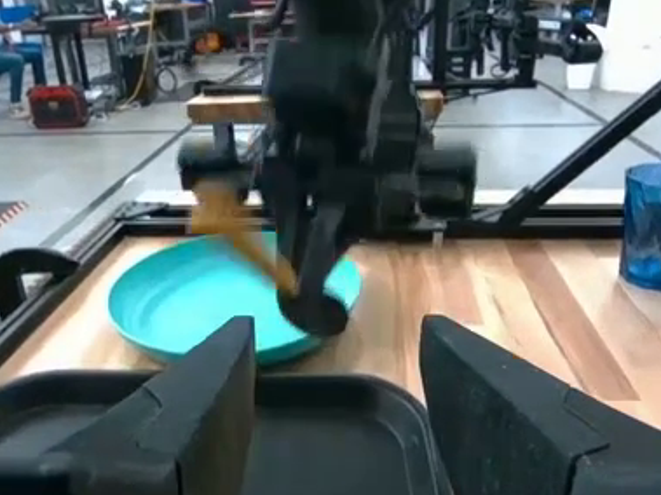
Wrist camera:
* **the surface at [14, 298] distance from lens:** 0.62 m
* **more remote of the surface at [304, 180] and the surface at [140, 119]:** the surface at [140, 119]
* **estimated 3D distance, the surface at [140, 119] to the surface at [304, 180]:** 5.24 m
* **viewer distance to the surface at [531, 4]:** 1.70 m
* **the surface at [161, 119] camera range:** 5.11 m
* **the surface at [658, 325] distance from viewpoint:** 0.55 m
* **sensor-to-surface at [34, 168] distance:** 4.04 m
